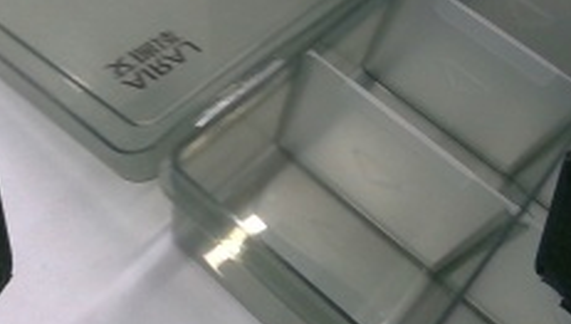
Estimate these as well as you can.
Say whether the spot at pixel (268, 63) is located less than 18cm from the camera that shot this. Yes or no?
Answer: Yes.
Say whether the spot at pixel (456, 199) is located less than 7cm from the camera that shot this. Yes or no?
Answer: No.
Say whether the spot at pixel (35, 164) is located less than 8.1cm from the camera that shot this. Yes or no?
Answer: No.
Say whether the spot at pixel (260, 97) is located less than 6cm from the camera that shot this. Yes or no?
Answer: No.
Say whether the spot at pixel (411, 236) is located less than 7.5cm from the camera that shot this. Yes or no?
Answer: No.
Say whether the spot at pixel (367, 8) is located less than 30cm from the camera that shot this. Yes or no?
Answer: Yes.
